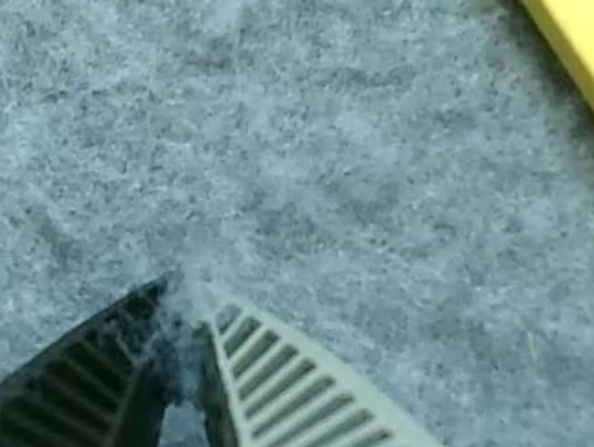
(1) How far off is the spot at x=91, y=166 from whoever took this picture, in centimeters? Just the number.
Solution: 14.0
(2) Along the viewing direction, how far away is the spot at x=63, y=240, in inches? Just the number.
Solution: 5.5
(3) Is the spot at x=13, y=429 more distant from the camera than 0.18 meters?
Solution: nope
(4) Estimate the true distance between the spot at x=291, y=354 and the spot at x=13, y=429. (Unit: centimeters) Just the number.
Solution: 3.6
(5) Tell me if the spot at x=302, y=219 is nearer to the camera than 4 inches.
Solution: nope
